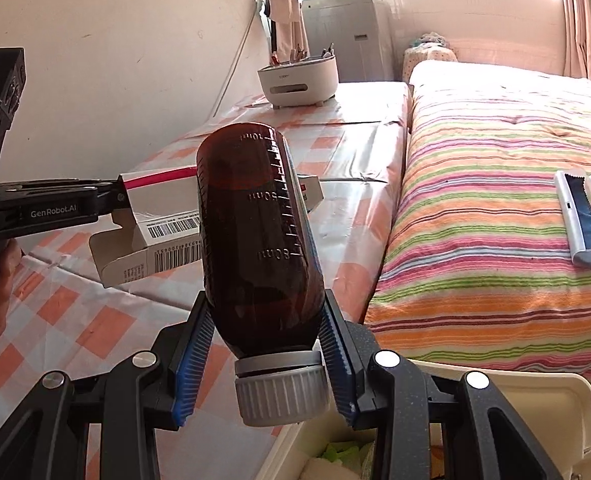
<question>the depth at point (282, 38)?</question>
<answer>Around 1.471 m.</answer>
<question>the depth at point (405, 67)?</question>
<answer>Around 1.913 m.</answer>
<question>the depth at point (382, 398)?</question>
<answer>Around 0.069 m.</answer>
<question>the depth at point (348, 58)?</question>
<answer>Around 1.801 m.</answer>
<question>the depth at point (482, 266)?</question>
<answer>Around 0.236 m.</answer>
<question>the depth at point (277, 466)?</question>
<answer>Around 0.145 m.</answer>
